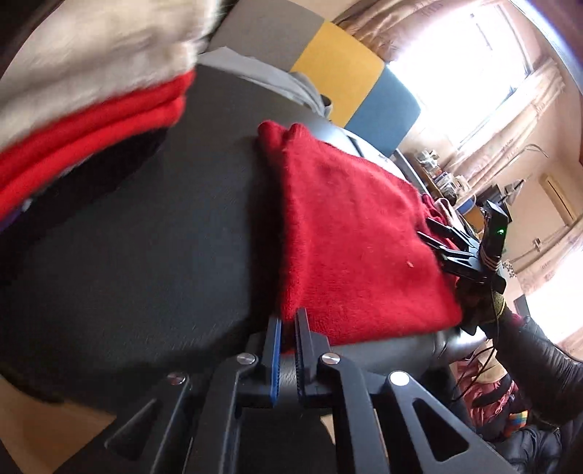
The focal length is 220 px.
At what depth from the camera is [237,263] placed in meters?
0.138

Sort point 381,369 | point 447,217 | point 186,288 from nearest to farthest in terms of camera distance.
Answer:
point 186,288 < point 381,369 < point 447,217

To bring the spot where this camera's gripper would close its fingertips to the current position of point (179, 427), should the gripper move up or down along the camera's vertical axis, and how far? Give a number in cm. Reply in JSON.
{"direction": "down", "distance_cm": 1.7}

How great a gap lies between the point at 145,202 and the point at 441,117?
1.946m

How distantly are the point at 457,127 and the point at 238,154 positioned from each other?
6.665ft

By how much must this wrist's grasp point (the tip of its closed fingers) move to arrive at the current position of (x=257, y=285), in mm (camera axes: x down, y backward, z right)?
(-15, -6, -18)

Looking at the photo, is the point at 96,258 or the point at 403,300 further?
the point at 403,300

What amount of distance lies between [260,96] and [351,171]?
268 millimetres

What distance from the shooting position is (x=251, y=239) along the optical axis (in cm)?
15.3

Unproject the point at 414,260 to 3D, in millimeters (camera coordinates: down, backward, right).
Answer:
(7, -204, 132)

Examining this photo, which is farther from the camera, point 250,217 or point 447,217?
point 447,217

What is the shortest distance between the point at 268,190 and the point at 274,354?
14.9 centimetres

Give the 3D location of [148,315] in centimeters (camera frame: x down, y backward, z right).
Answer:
(3.0, -9.2, -6.8)

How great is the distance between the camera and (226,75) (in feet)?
1.121

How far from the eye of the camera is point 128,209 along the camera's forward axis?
0.366 ft

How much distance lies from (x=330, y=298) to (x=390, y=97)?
48.09 inches

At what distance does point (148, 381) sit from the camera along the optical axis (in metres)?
0.075

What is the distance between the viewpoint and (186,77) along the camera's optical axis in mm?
99

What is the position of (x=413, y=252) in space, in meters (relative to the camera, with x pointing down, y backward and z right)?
(-0.002, -0.210, 0.135)

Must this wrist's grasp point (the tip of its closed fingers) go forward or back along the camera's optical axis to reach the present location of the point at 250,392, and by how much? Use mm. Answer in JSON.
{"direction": "back", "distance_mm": 68}

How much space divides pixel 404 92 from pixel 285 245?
4.227 ft

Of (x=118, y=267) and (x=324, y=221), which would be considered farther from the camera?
(x=324, y=221)

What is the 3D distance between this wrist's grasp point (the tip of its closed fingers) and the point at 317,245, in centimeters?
5.1

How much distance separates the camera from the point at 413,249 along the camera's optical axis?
0.212 meters

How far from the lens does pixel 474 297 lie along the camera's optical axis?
0.831 feet

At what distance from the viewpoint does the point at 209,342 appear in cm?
10.3

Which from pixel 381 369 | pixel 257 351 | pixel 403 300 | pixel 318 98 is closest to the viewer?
pixel 257 351
